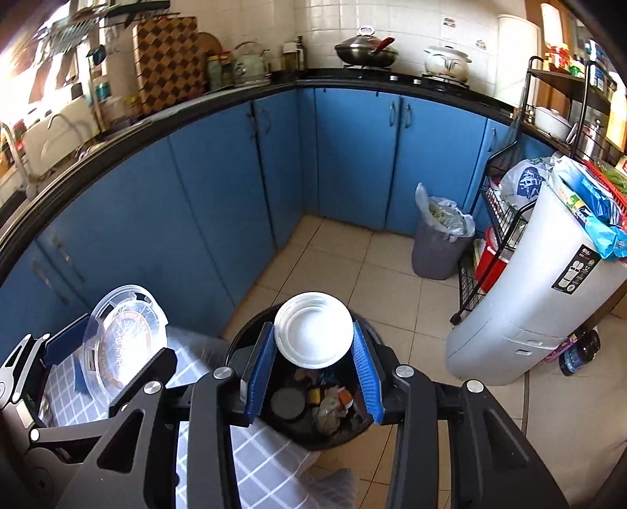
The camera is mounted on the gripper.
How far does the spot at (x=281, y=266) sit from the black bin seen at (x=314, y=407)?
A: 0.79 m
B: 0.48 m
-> A: 0.79 m
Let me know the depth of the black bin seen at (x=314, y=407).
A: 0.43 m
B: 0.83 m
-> A: 0.43 m
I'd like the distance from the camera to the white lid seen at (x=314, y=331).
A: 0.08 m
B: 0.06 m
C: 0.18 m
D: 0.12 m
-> D: 0.12 m
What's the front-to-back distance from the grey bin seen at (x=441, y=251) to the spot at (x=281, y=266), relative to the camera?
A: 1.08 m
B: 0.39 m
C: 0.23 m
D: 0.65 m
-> C: 0.23 m
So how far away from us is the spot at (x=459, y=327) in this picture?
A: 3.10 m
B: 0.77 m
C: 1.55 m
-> B: 0.77 m
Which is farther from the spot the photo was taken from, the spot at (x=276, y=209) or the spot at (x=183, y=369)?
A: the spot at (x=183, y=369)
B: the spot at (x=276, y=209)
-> B: the spot at (x=276, y=209)
